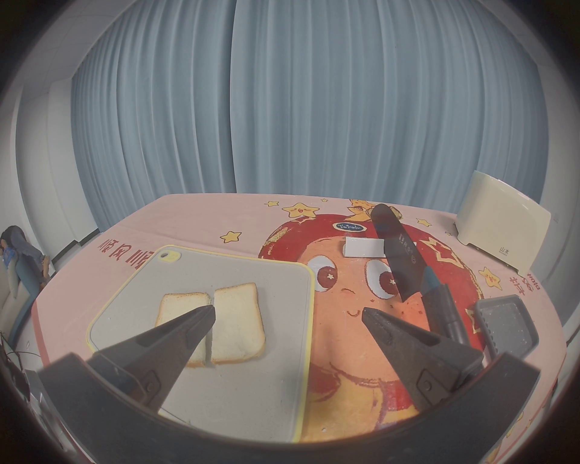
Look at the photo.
1. Which is the closer of the two, the surface at (187, 316) or the surface at (218, 305)?
The surface at (187, 316).
2. Under 9.4 cm from the camera, the surface at (409, 250)?
Nope.
3. Order the surface at (355, 243) and the surface at (234, 350) by distance to the camera: which is closest?
The surface at (234, 350).
